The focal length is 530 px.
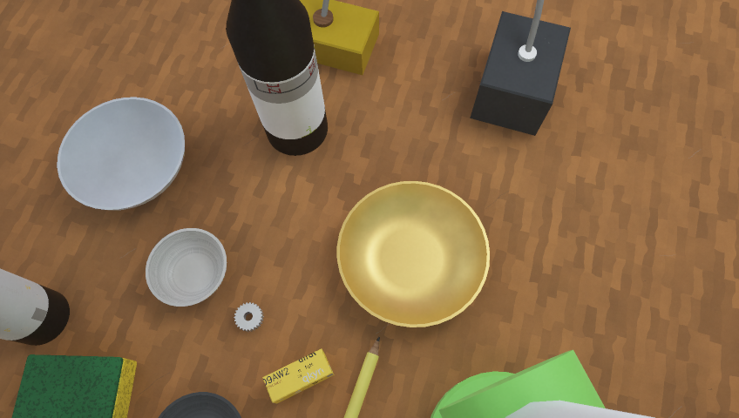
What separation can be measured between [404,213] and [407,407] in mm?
206

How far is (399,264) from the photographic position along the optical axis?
0.58 m

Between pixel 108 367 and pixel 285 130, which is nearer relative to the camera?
pixel 108 367

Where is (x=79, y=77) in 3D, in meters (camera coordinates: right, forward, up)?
(-0.375, 0.690, 0.171)

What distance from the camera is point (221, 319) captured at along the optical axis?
1.872 feet

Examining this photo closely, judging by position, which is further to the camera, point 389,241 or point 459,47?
point 459,47

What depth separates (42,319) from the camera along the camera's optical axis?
0.53m

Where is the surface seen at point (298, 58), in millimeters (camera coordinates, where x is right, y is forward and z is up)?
(-65, 488, 138)

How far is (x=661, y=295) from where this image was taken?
57.2 centimetres

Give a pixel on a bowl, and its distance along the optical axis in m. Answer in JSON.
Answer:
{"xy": [121, 153], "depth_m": 0.642}

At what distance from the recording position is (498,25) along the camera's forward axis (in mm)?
618

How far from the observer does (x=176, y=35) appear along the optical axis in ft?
2.34

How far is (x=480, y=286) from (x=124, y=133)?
0.46 metres

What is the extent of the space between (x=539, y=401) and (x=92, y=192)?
525 millimetres

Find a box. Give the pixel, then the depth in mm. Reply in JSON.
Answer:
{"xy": [297, 376], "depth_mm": 521}

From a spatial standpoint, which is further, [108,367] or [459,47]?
[459,47]

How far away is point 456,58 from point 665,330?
0.40 meters

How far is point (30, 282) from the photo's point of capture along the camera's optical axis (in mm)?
529

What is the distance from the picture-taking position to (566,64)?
0.68 meters
